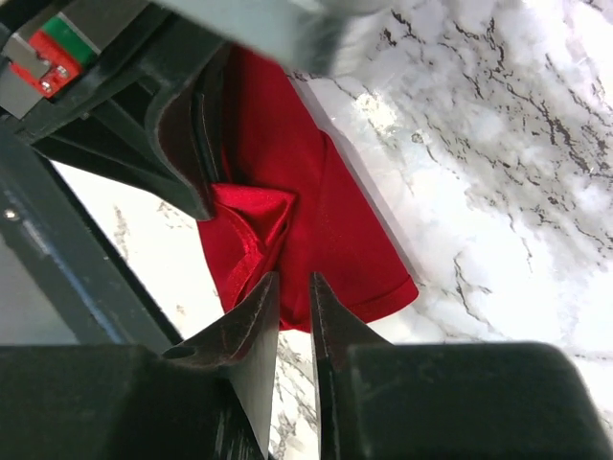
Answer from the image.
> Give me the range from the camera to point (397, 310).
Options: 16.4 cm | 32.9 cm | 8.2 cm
16.4 cm
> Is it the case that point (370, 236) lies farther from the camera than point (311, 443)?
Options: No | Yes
No
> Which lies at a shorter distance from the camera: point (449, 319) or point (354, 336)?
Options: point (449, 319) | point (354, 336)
point (354, 336)
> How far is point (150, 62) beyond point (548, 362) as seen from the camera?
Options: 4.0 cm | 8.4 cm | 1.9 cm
4.0 cm
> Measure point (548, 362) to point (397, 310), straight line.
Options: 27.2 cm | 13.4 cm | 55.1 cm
13.4 cm
